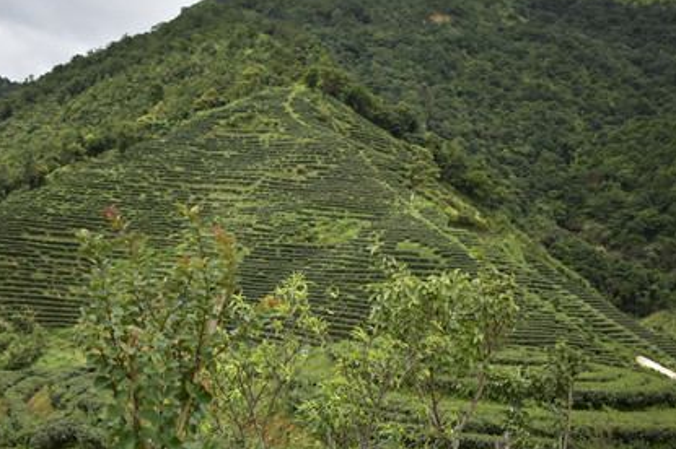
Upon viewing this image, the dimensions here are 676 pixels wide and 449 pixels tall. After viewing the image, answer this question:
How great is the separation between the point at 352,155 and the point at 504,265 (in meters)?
26.3

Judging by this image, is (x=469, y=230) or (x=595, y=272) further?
(x=595, y=272)

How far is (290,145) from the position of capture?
189 ft

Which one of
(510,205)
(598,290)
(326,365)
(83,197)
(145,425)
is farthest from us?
(510,205)

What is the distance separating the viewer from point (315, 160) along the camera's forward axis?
179 feet

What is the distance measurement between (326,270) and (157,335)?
3175cm

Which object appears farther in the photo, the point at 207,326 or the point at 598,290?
the point at 598,290

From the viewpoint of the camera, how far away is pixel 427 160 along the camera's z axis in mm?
65010

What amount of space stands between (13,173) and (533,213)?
75.5 m

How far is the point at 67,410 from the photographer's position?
14.3 metres

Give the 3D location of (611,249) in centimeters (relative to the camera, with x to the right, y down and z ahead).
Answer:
(3954, 393, 7692)

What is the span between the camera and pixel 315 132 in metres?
60.6

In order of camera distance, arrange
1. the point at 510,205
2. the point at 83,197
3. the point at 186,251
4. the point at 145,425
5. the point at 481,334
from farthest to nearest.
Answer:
the point at 510,205 → the point at 83,197 → the point at 186,251 → the point at 481,334 → the point at 145,425

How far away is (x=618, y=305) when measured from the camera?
63.3 meters

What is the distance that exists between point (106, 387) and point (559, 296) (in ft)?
120

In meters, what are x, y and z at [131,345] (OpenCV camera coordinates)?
(-1.15, 0.67, 2.47)

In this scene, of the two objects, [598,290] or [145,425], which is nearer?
[145,425]

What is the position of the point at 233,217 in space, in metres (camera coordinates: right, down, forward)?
(-9.83, -0.69, 43.31)

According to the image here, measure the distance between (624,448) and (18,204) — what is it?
4871 centimetres

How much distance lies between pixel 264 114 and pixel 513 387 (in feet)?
196

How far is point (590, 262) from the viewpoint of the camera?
6650 cm

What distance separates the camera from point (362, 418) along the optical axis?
4.66 meters

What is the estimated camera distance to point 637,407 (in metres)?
21.6
